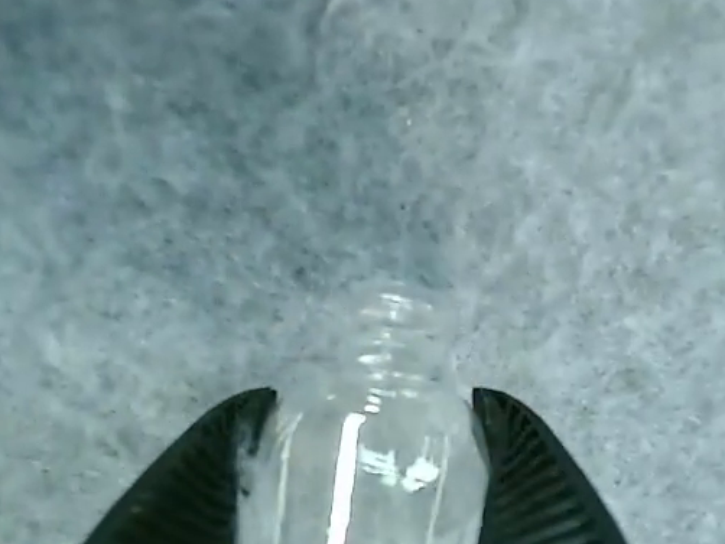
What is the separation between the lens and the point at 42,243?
5.23 inches

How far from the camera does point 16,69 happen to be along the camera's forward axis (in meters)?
0.125

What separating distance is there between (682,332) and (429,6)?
0.091 m

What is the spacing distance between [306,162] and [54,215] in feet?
0.165

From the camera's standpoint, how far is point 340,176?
0.133m

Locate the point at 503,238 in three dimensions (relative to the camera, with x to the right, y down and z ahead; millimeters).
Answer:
(30, -7, 139)

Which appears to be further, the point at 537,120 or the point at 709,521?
the point at 709,521

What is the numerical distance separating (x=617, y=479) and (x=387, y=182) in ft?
0.303

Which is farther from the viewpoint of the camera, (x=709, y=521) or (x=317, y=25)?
(x=709, y=521)

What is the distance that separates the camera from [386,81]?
129 millimetres

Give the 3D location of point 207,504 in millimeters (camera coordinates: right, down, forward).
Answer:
(-22, 33, 93)

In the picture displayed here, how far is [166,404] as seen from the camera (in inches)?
5.64

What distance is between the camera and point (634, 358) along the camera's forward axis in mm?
148

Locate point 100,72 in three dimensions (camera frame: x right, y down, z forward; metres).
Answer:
(-0.049, -0.037, 0.126)

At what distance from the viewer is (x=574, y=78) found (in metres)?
0.131

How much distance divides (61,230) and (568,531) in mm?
108

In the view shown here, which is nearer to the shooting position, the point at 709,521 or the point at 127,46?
the point at 127,46

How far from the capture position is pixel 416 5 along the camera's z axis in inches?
4.96

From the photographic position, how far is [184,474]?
0.096 m

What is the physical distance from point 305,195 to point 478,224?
1.45 inches

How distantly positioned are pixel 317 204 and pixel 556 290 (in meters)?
0.056
